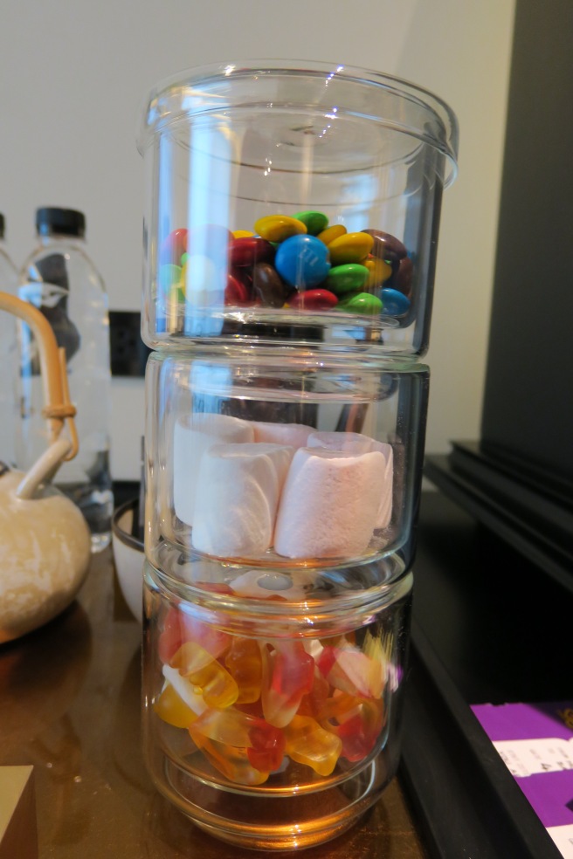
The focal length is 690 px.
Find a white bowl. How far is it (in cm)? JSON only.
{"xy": [128, 557], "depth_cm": 27.4}
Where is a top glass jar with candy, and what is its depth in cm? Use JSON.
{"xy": [293, 207], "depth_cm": 21.3}
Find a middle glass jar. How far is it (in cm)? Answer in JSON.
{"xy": [282, 459], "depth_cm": 19.5}
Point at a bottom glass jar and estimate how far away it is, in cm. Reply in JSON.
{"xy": [274, 697], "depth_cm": 18.9}
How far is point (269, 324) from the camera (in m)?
0.199
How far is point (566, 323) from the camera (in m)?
0.316
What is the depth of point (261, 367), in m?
0.200
